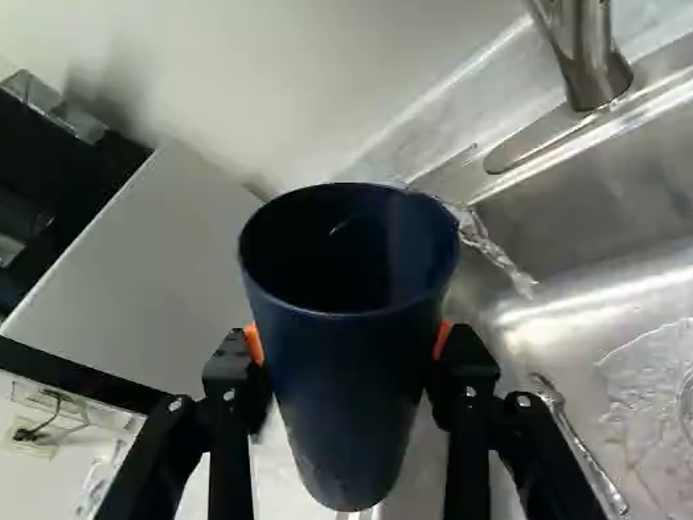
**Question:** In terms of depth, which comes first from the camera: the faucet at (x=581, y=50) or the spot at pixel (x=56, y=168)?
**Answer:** faucet at (x=581, y=50)

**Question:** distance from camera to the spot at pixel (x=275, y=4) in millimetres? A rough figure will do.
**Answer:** 389

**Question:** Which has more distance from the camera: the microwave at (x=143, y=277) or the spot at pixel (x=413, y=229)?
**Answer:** microwave at (x=143, y=277)

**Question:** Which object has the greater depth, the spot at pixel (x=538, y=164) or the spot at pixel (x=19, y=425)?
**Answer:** spot at pixel (x=19, y=425)

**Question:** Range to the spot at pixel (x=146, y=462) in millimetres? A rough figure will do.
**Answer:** 98

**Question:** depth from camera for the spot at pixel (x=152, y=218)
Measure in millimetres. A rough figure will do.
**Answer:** 426

